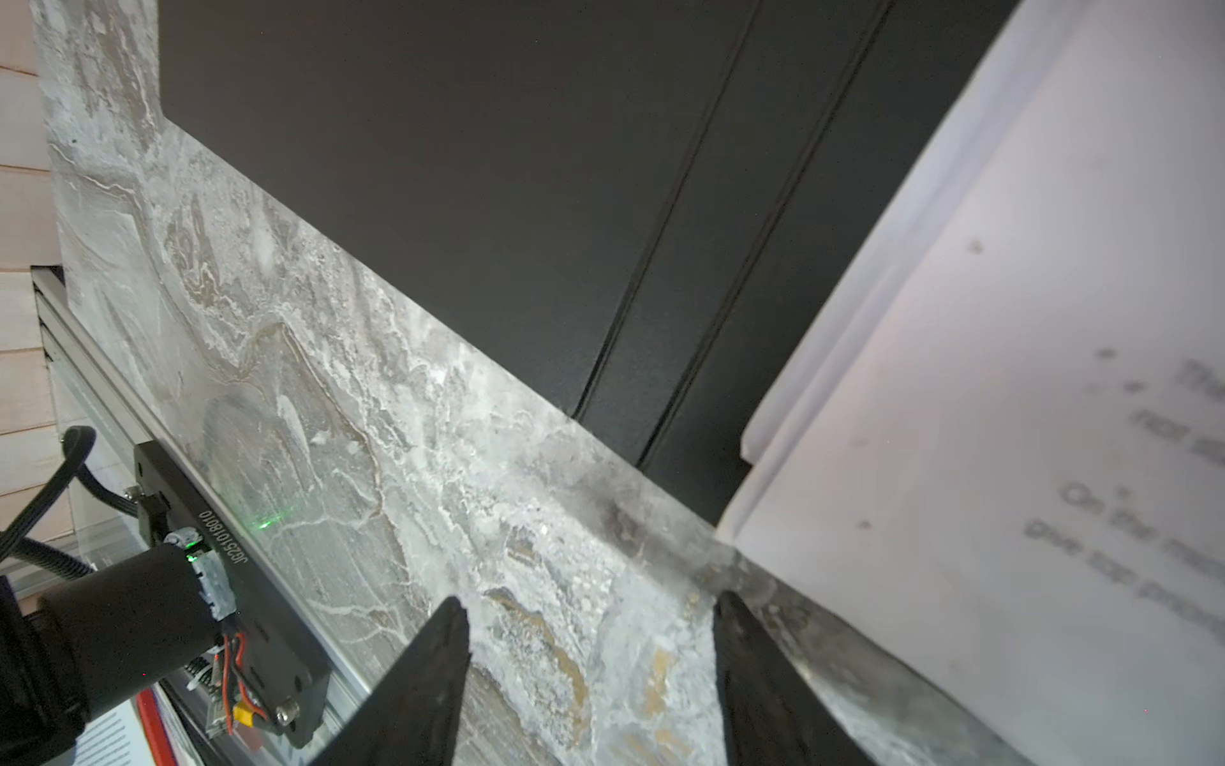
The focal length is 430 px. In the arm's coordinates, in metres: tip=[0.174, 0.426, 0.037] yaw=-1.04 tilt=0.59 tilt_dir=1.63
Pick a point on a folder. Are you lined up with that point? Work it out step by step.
Folder: pixel (530, 198)
Where the gripper would land: (625, 562)
Gap right in the image ≈ -0.026 m
Gap up in the image ≈ 0.087 m
Image right, in the arm's axes = (cos(yaw), sin(yaw)) = (cos(-1.04), sin(-1.04)) = (0.506, -0.862)
Image up, in the arm's axes = (-sin(yaw), cos(yaw)) = (0.862, 0.506)
Move = gap right × image right + gap up × image up = -0.026 × (0.506, -0.862) + 0.087 × (0.862, 0.506) = (0.062, 0.066) m
New position = tip + move = (0.174, 0.426) + (0.062, 0.066) = (0.236, 0.492) m
Distance to move = √(0.062² + 0.066²) = 0.091 m
Lined up (within 0.02 m)? 0.091 ≥ 0.02, so no
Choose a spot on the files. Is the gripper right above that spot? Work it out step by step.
Files: pixel (994, 465)
Where the gripper would land: (625, 562)
Gap right in the image ≈ 0.067 m
Gap up in the image ≈ 0.041 m
Image right, in the arm's axes = (cos(yaw), sin(yaw)) = (cos(-1.04), sin(-1.04)) = (0.506, -0.862)
Image up, in the arm's axes = (-sin(yaw), cos(yaw)) = (0.862, 0.506)
Move = gap right × image right + gap up × image up = 0.067 × (0.506, -0.862) + 0.041 × (0.862, 0.506) = (0.069, -0.037) m
New position = tip + move = (0.174, 0.426) + (0.069, -0.037) = (0.243, 0.389) m
Distance to move = √(0.069² + (-0.037)²) = 0.078 m
Lined up (within 0.02 m)? 0.078 ≥ 0.02, so no
